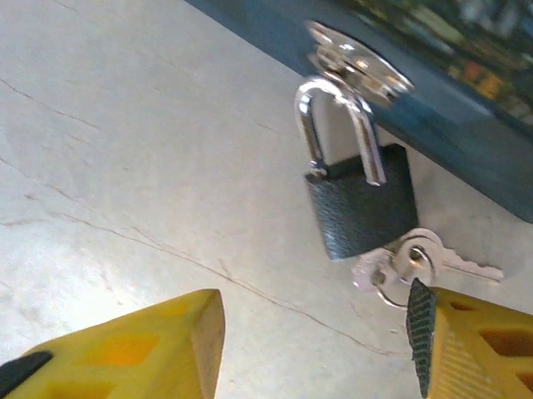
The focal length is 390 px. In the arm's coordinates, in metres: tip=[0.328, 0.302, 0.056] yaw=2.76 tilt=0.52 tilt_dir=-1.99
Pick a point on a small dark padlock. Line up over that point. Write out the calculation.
Small dark padlock: at (361, 207)
Going straight down, the gripper lands at: (314, 273)
Gap right in the image ≈ 0.014 m
Gap up in the image ≈ 0.023 m
Image right, in the arm's axes = (cos(yaw), sin(yaw)) = (cos(2.76), sin(2.76)) = (-0.928, 0.372)
Image up, in the arm's axes = (-sin(yaw), cos(yaw)) = (-0.372, -0.928)
Move = gap right * image right + gap up * image up = 0.014 * (-0.928, 0.372) + 0.023 * (-0.372, -0.928) = (-0.022, -0.016) m
New position = tip + move = (0.328, 0.302) + (-0.022, -0.016) = (0.306, 0.286) m
Distance to move = sqrt((-0.022)^2 + (-0.016)^2) = 0.027 m
Already lined up (within 0.02 m)? 0.027 >= 0.02, so no
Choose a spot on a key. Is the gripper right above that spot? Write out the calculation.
Key: at (465, 268)
Going straight down, the gripper lands at: (314, 273)
Gap right in the image ≈ 0.052 m
Gap up in the image ≈ 0.002 m
Image right, in the arm's axes = (cos(yaw), sin(yaw)) = (cos(2.76), sin(2.76)) = (-0.928, 0.372)
Image up, in the arm's axes = (-sin(yaw), cos(yaw)) = (-0.372, -0.928)
Move = gap right * image right + gap up * image up = 0.052 * (-0.928, 0.372) + 0.002 * (-0.372, -0.928) = (-0.049, 0.017) m
New position = tip + move = (0.328, 0.302) + (-0.049, 0.017) = (0.279, 0.319) m
Distance to move = sqrt((-0.049)^2 + 0.017^2) = 0.052 m
Lined up (within 0.02 m)? 0.052 >= 0.02, so no
